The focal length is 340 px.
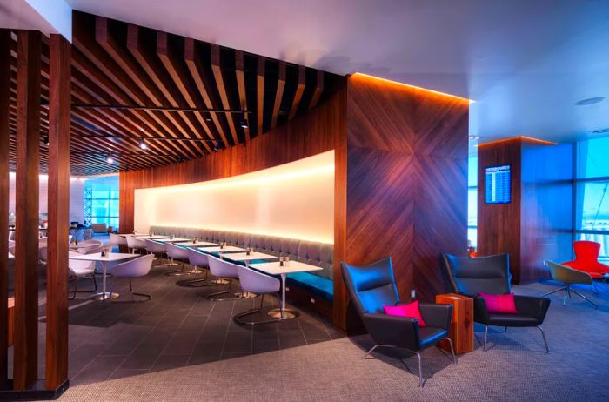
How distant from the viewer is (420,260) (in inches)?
200

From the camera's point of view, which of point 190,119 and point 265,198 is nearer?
point 190,119

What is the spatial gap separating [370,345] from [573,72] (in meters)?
4.32

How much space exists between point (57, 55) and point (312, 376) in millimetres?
3756

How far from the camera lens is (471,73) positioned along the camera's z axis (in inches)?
175

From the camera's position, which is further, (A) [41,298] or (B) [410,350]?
(A) [41,298]

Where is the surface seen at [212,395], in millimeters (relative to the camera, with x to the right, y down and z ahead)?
(-804, 1703, 3004)

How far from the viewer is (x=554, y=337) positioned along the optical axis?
4547 millimetres

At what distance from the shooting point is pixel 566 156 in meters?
8.70

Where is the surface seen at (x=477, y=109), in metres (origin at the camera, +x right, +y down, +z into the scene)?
(2.99, -1.59, 5.93)

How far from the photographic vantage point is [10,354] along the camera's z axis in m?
3.75

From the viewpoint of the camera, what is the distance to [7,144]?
310 cm

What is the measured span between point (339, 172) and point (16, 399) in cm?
401

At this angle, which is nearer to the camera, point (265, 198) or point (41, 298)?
point (41, 298)

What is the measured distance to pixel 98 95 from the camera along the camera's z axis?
5020mm

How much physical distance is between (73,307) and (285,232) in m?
4.18

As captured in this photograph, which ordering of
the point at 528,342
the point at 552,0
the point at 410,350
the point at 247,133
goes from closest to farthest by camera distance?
the point at 552,0 < the point at 410,350 < the point at 528,342 < the point at 247,133

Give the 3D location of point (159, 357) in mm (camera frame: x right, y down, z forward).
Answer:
(-1587, 1711, 3758)

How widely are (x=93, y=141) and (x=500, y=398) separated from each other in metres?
9.11

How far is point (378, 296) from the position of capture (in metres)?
4.21

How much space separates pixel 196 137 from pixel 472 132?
628 centimetres

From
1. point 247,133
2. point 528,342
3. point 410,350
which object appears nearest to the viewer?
point 410,350

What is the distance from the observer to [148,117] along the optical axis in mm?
6234
